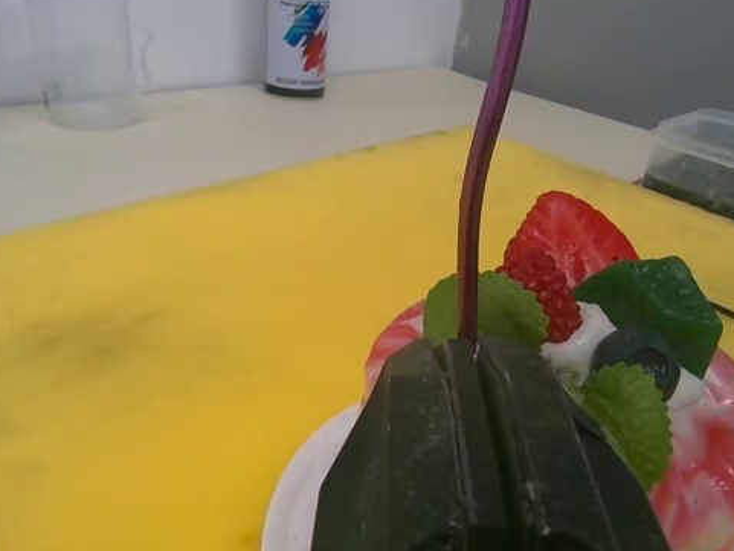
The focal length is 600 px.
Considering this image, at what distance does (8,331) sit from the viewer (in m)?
0.22

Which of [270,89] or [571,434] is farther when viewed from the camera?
[270,89]

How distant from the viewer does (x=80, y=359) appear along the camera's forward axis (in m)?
0.21

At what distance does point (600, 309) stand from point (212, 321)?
165mm

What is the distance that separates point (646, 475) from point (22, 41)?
540 millimetres

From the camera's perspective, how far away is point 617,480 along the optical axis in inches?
2.44

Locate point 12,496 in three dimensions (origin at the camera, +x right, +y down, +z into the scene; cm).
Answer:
(-9.2, 5.8, 15.9)

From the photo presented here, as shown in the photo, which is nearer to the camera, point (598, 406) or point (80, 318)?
point (598, 406)

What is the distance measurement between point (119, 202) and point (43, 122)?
15.8cm

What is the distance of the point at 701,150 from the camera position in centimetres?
40.3

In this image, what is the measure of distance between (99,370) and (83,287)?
57 mm

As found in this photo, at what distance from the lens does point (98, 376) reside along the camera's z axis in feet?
0.67

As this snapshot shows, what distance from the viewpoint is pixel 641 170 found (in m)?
0.52

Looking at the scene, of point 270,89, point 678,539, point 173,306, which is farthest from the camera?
point 270,89

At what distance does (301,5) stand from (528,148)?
0.827 feet

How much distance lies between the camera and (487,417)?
7.0 centimetres

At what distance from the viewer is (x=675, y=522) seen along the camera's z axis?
0.09m

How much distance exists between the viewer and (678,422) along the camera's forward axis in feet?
0.33

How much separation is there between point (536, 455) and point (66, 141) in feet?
1.47

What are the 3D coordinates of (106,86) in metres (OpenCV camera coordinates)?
(-0.190, -0.137, 0.457)

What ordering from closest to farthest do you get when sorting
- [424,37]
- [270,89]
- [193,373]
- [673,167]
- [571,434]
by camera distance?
[571,434] → [193,373] → [673,167] → [270,89] → [424,37]

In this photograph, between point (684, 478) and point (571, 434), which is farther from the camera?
point (684, 478)

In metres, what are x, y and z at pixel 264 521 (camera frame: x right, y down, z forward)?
(-0.027, 0.065, 0.158)
